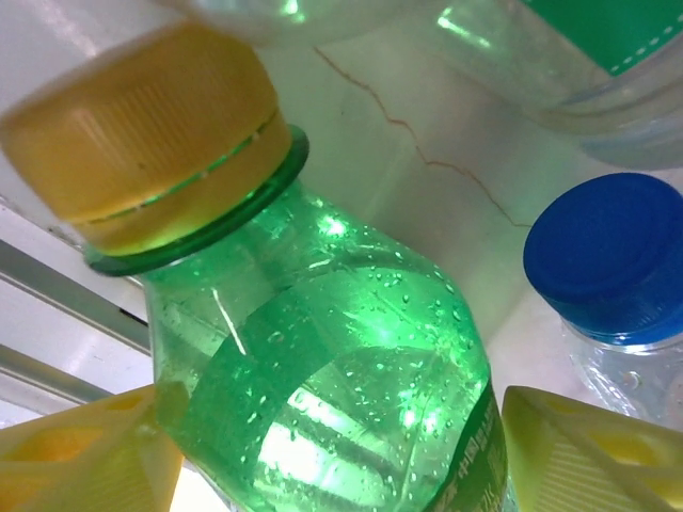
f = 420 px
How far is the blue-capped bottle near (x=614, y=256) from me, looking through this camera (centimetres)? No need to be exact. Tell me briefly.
The depth is 7 cm.
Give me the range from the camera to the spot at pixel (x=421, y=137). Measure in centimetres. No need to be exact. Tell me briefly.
Looks like 9 cm.
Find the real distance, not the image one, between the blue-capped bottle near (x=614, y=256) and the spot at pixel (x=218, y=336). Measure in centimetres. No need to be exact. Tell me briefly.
That's roughly 7 cm.
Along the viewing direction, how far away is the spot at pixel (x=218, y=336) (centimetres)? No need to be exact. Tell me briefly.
Looks like 7 cm.
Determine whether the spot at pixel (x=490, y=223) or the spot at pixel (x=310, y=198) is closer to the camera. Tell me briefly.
I'd say the spot at pixel (x=310, y=198).
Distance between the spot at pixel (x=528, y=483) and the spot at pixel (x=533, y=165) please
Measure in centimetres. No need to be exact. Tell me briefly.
Close to 7 cm.
